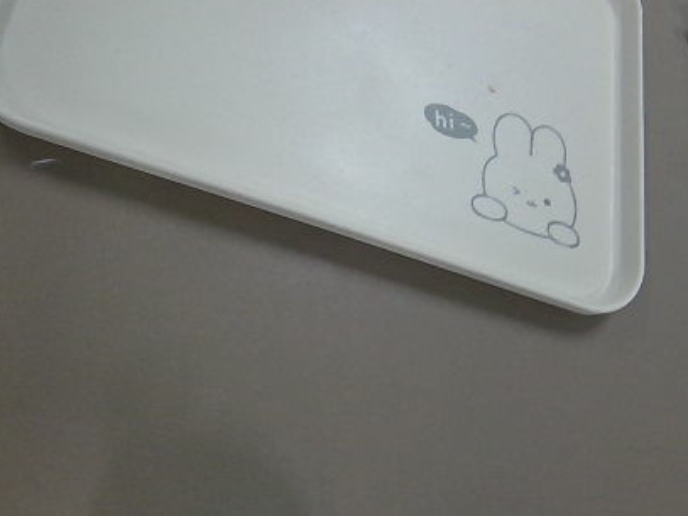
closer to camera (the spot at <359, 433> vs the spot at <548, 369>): the spot at <359, 433>
